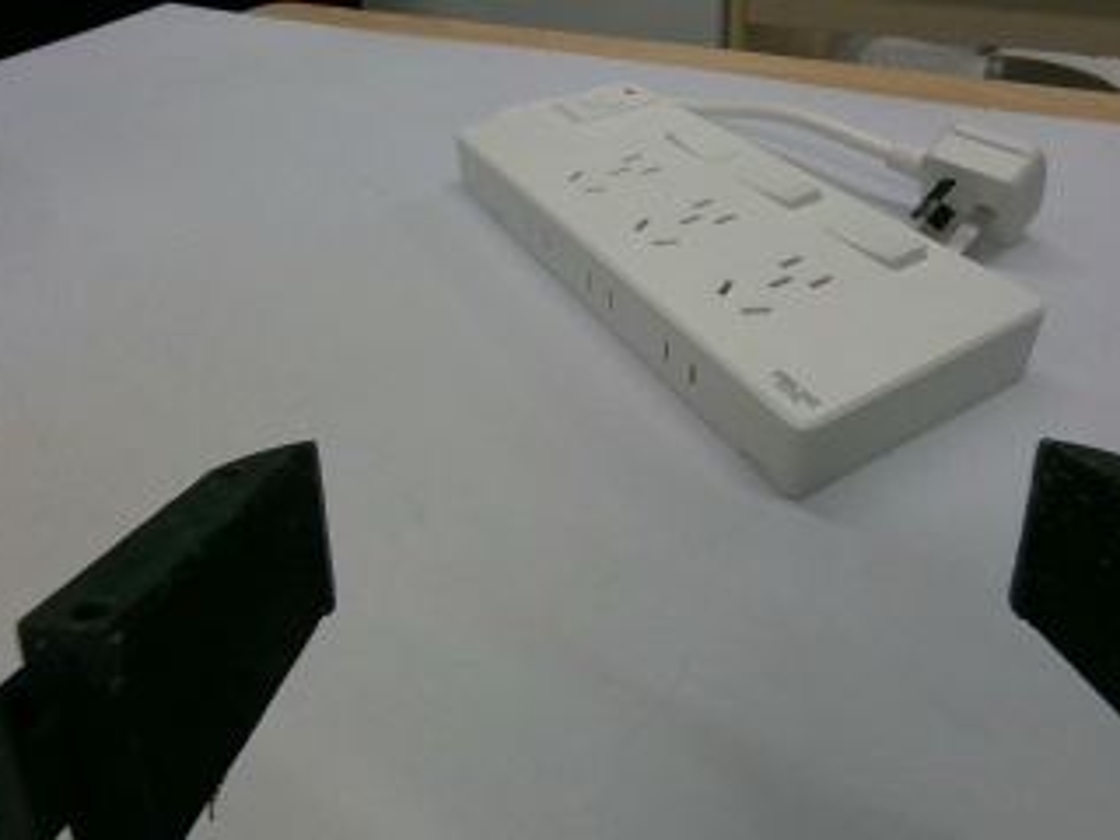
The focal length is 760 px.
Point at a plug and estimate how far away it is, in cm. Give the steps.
Pixel: (985, 169)
Opposite edges: (900, 169), (1038, 208)
Size in the image = sqrt((1038 - 900)^2 + (208 - 169)^2) = 143 px
Physical size ≈ 4.8 cm
Distance from the camera = focal length * physical size / size in the image = 760 * 4.8 / 143 = 25.5 cm
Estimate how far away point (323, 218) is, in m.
0.314
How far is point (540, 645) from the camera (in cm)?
16.3
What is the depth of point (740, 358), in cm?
19.2
